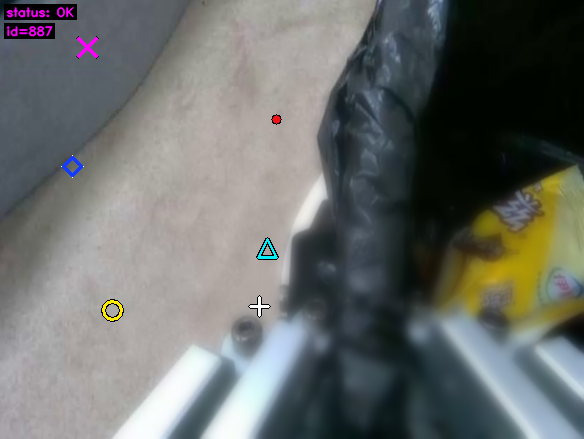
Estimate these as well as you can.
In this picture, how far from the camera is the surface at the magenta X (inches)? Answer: 21.1 inches.
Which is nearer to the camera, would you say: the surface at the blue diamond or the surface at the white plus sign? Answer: The surface at the white plus sign.
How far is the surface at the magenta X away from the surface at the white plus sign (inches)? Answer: 16.2 inches.
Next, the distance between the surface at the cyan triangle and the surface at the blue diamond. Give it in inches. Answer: 14.4 inches.
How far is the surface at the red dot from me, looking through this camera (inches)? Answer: 22.0 inches.
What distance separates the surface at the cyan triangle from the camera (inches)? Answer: 17.9 inches.
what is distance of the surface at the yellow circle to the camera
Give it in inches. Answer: 17.5 inches.
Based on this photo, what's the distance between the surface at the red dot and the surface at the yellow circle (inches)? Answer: 12.5 inches.
